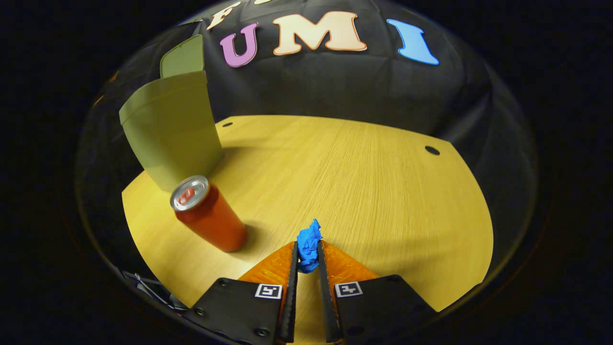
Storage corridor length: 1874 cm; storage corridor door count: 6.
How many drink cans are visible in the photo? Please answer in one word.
One
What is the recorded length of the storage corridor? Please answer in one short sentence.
The recorded length of the storage corridor is 1874 cm.
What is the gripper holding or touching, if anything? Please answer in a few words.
A crumpled blue object
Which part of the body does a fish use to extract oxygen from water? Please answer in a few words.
Its gills
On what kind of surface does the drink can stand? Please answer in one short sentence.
The can stands on a light, wood-toned tabletop.
Between point <317, 123> and the crumpled paper at <309, 244>, what's closest to the camera?
crumpled paper at <309, 244>
